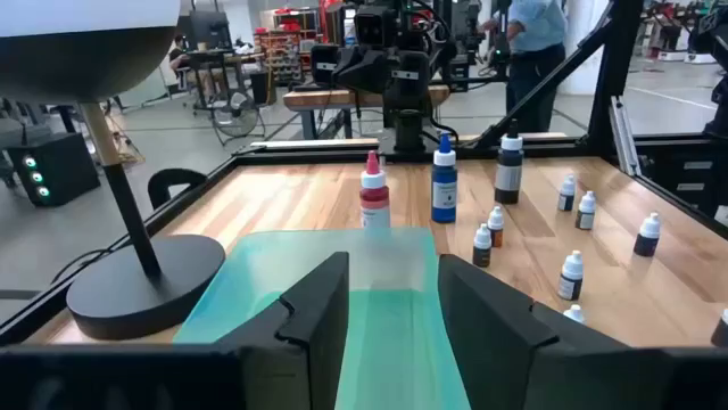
**From the gripper camera's point of view, where exactly is the bottle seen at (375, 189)? Please answer with x, y, z in inches using the axes x right, y down, z forward.**
(0.4, -0.8, 16.3)

